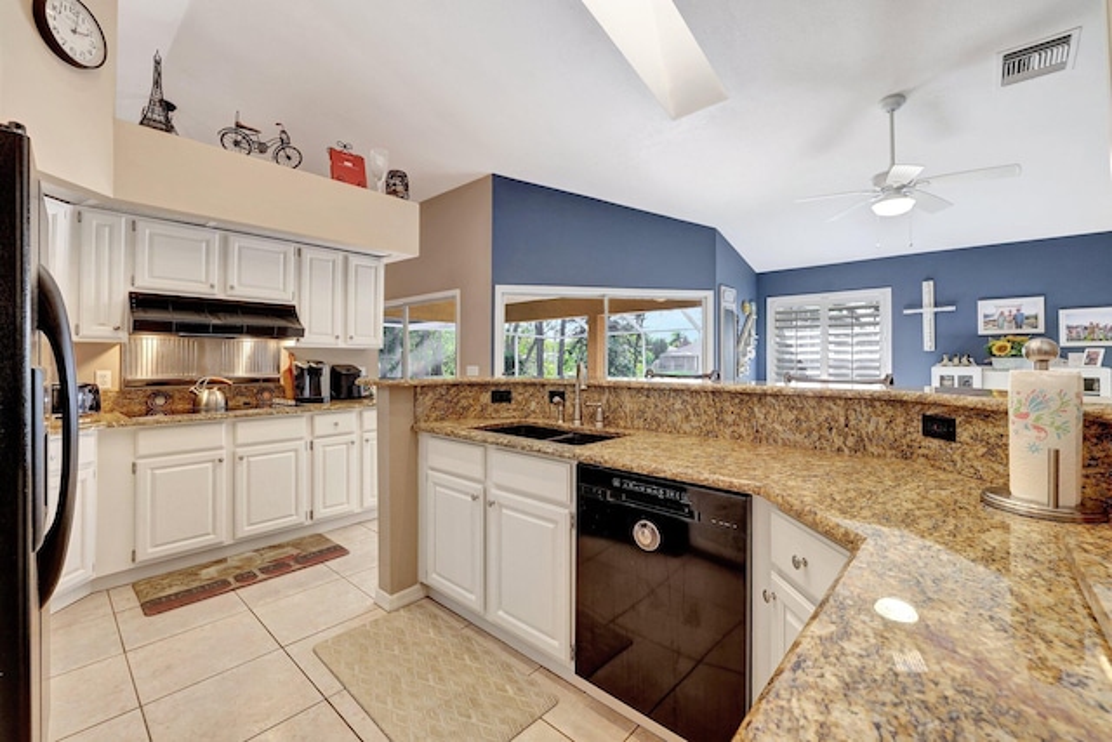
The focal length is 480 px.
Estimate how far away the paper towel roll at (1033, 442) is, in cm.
99.1
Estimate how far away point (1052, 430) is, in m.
0.98
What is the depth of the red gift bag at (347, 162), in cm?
357.6
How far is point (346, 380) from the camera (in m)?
3.79
